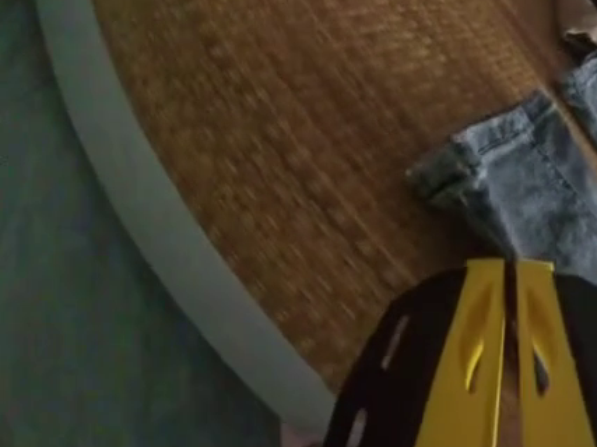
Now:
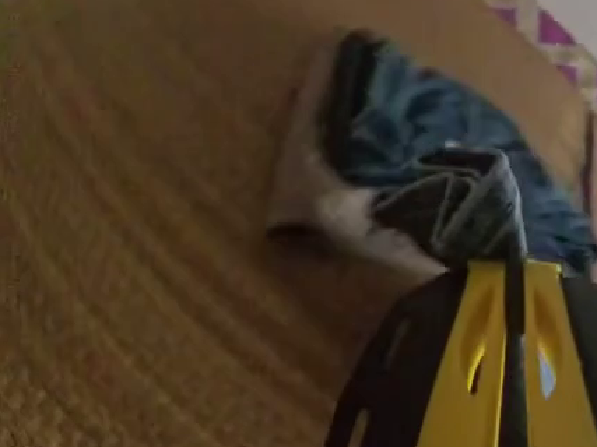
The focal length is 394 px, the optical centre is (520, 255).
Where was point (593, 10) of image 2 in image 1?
out of view
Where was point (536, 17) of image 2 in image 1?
out of view
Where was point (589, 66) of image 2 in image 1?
out of view
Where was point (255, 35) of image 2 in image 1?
out of view
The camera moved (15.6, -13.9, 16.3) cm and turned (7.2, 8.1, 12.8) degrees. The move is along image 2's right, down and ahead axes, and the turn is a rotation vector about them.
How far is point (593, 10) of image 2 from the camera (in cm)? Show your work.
Same point in image 1: out of view, so can't triangulate
Depth ≈ 168.9 cm
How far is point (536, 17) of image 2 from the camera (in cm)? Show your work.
Same point in image 1: out of view, so can't triangulate
Depth ≈ 173.7 cm
